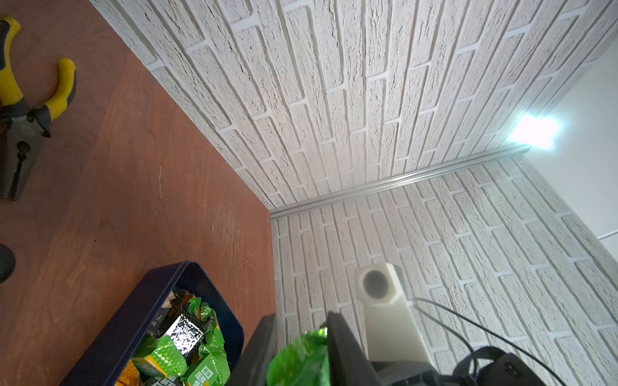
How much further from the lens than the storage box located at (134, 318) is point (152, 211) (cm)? The extra depth of point (152, 211) over the storage box located at (134, 318) is 10.0 cm.
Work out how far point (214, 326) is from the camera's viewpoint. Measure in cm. The range from the camera to point (214, 326) is 32.4 cm.
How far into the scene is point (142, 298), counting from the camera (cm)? The distance from the camera to point (142, 298) is 24.6 cm.
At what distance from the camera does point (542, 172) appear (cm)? The estimated depth of point (542, 172) from the camera is 74.0 cm.
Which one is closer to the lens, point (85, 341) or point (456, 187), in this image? Measured from the camera, the closer of point (85, 341) and point (456, 187) is point (85, 341).
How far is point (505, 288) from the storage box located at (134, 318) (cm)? Straight-line distance, point (505, 288) to the storage box located at (134, 318): 87.9 cm.
